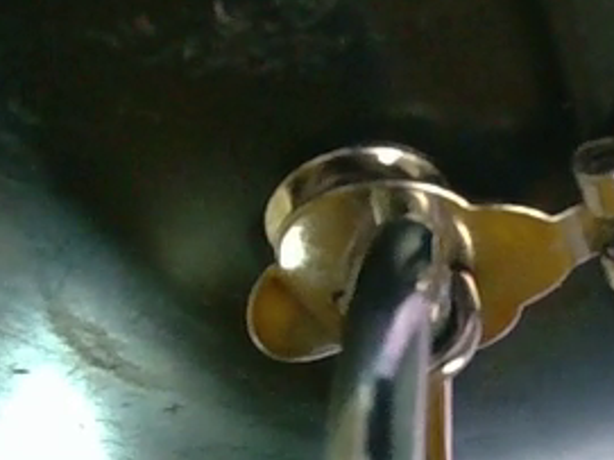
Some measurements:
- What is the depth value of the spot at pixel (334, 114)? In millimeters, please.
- Roughly 63 mm from the viewpoint.
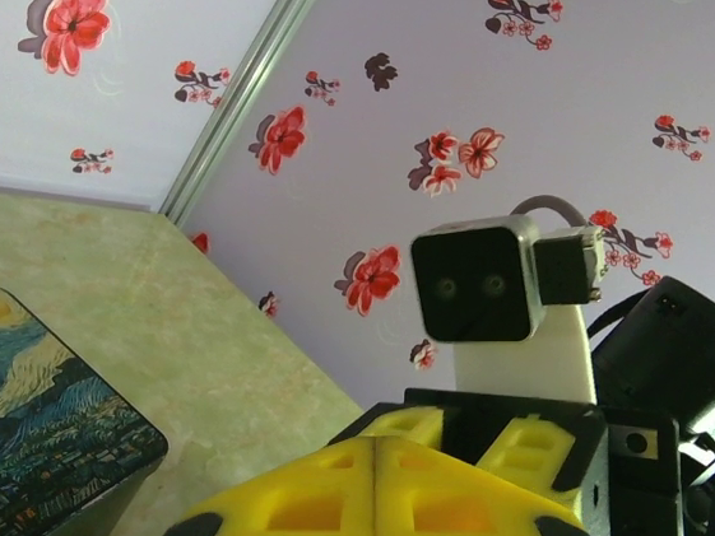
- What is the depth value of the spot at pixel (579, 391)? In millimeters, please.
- Roughly 169 mm from the viewpoint.
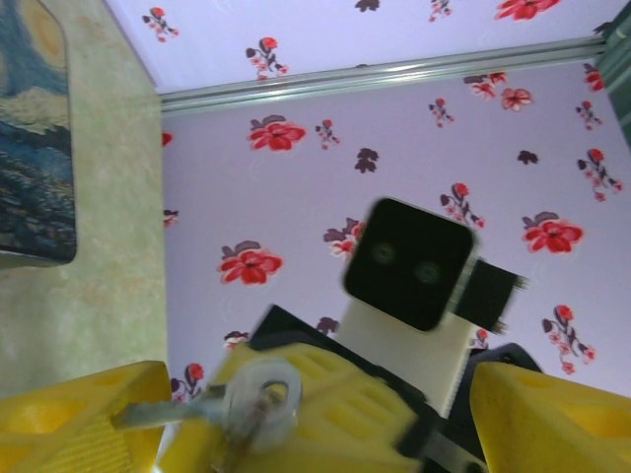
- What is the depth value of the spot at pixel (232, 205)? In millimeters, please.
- Roughly 760 mm from the viewpoint.
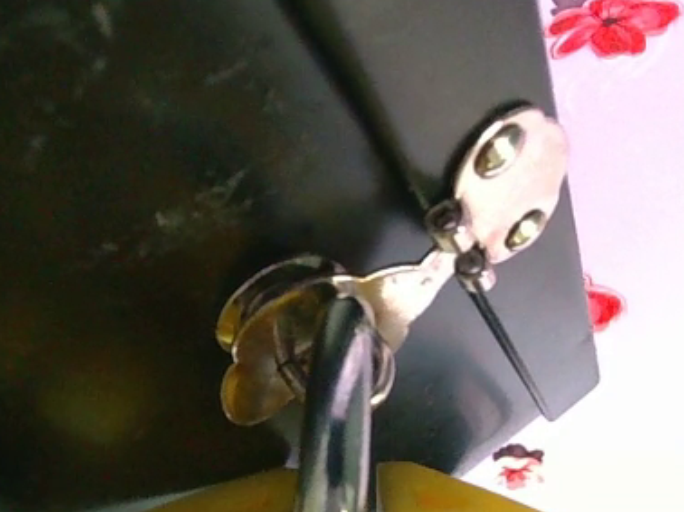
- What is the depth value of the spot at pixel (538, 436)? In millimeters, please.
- Roughly 617 mm from the viewpoint.
